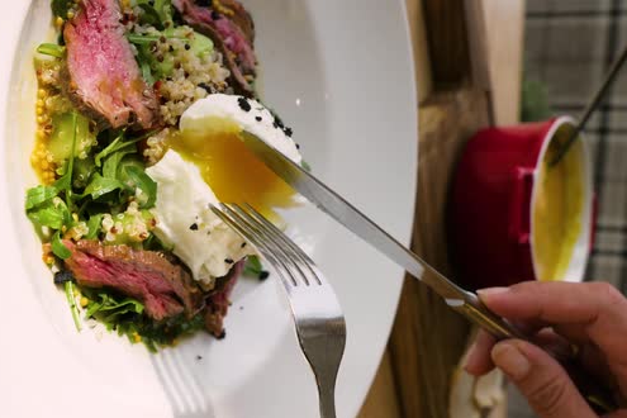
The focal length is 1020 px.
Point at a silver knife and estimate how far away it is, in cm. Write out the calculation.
Pixel: (408, 259)
Opposite edges: (241, 137), (613, 408)
Size in the image = √((613 − 241)² + (408 − 137)²) = 460 px
Real size ≈ 18.8 cm
Distance = focal length × real size / size in the image = 1020 × 18.8 / 460 = 41.7 cm
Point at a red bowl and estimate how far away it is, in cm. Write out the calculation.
Pixel: (508, 205)
Opposite edges: (492, 285), (525, 124)
Size in the image = √((525 − 492)² + (285 − 124)²) = 164 px
Real size ≈ 8.9 cm
Distance = focal length × real size / size in the image = 1020 × 8.9 / 164 = 55.4 cm
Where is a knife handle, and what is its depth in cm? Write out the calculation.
Pixel: (568, 364)
Opposite edges: (449, 302), (618, 407)
Size in the image = √((618 − 449)² + (407 − 302)²) = 199 px
Real size ≈ 9.3 cm
Distance = focal length × real size / size in the image = 1020 × 9.3 / 199 = 47.7 cm
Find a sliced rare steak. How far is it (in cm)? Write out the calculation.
Pixel: (136, 276)
Opposite edges: (63, 242), (203, 302)
Size in the image = √((203 − 63)² + (302 − 242)²) = 152 px
Real size ≈ 6.0 cm
Distance = focal length × real size / size in the image = 1020 × 6.0 / 152 = 40.3 cm
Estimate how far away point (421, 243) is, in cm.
53.6
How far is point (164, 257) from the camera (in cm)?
41.5
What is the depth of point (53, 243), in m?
0.376
